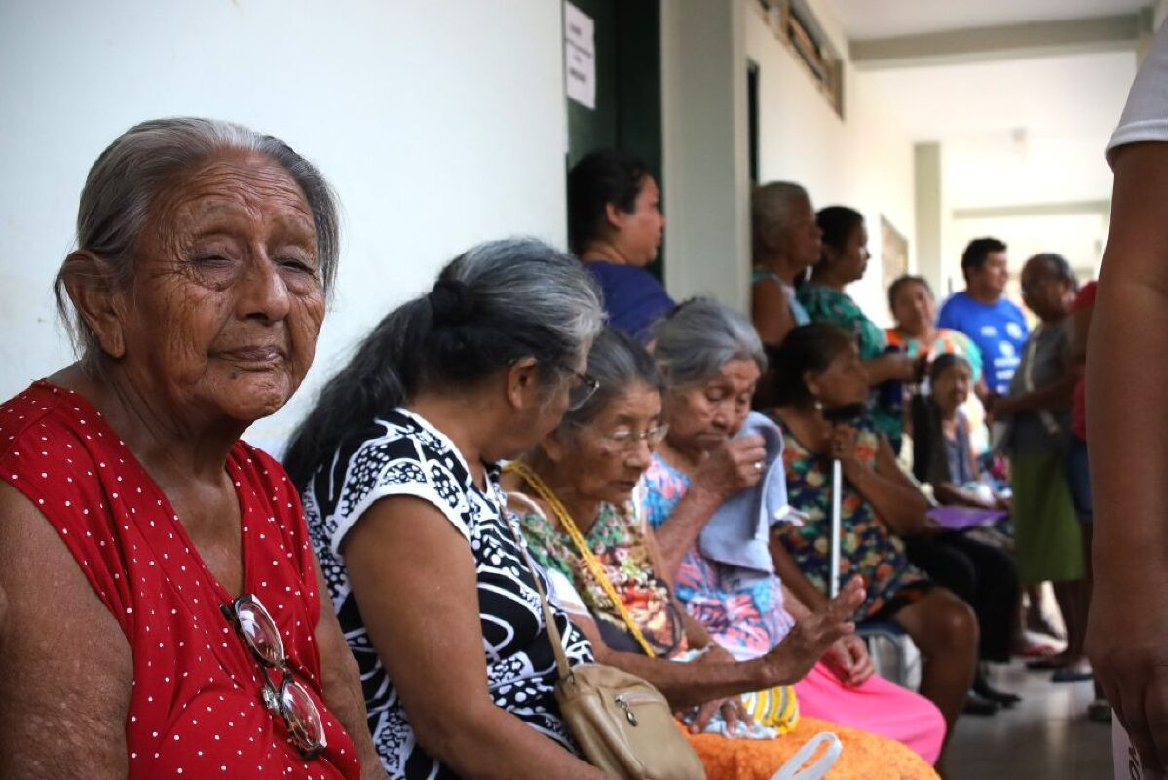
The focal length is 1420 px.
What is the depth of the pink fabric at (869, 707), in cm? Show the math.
Edge pixels: (795, 683), (943, 741)
Physical span ≈ 39.3 cm
Apparent span = sqrt((943 - 795)^2 + (741 - 683)^2) = 159 px
Distance = focal length * physical span / apparent span = 1420 * 39.3 / 159 = 351.0 cm
